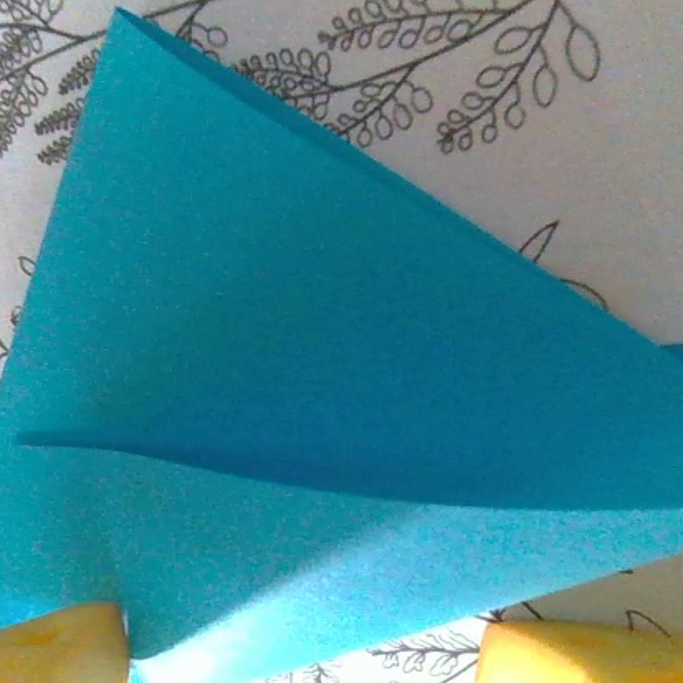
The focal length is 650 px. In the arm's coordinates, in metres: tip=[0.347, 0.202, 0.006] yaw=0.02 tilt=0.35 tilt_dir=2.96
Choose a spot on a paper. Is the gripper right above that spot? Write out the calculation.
Paper: pixel (324, 369)
Spot straight below the gripper: (320, 630)
Offset right in the picture ≈ 0.002 m
Offset up in the picture ≈ 0.042 m
Picture right, in the arm's axes = (cos(yaw), sin(yaw)) = (cos(0.02), sin(0.02)) = (1.000, 0.020)
Picture up, in the arm's axes = (-sin(yaw), cos(yaw)) = (-0.020, 1.000)
Move = offset right × picture right + offset up × picture up = 0.002 × (1.000, 0.020) + 0.042 × (-0.020, 1.000) = (0.001, 0.042) m
Goal = tip + move = (0.347, 0.202) + (0.001, 0.042) = (0.348, 0.244) m
Length of the move = √(0.001² + 0.042²) = 0.042 m
Lined up (within 0.02 m)? 0.042 ≥ 0.02, so no
